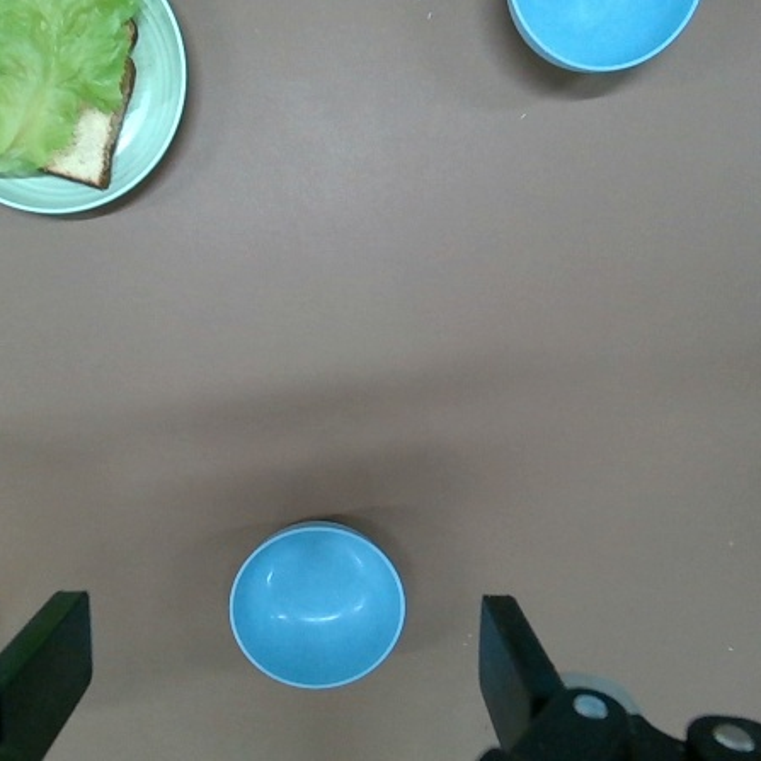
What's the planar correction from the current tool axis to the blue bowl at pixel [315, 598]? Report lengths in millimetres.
Left: 2 millimetres, down: 168 millimetres.

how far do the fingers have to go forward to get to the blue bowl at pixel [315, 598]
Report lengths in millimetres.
Approximately 366 millimetres.

